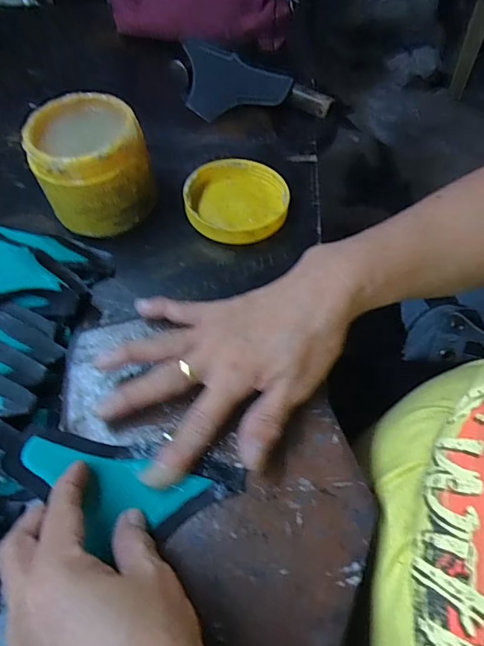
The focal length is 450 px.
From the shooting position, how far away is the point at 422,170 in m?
1.53

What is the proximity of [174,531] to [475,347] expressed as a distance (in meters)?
0.37

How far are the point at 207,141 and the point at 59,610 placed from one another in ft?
1.43

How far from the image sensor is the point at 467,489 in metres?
0.23

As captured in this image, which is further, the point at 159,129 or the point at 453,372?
the point at 159,129

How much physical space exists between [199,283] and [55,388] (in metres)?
0.14

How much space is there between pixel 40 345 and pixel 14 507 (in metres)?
0.11

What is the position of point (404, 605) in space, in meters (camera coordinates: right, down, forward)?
(0.089, 0.155, 0.246)

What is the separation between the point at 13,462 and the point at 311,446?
183mm

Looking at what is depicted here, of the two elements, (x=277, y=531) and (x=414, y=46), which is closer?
(x=277, y=531)

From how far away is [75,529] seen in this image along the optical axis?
21.5cm

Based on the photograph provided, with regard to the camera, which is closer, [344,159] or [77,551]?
[77,551]

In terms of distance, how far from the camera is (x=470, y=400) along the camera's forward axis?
0.25m

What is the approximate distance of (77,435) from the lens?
0.962 ft

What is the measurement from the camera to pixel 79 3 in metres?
1.48

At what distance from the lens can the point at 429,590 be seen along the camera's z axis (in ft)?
0.71

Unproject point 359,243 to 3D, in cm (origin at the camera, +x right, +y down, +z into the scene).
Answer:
(7.8, -5.2, 29.6)

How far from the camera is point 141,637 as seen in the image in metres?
0.17

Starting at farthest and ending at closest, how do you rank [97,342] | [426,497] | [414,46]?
[414,46], [97,342], [426,497]

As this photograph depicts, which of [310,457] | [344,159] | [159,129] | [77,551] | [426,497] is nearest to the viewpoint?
[77,551]

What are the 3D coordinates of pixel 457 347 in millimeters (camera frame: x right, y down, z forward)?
(227, 26, 473)

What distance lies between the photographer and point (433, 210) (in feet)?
1.01

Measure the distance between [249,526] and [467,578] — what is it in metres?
0.11
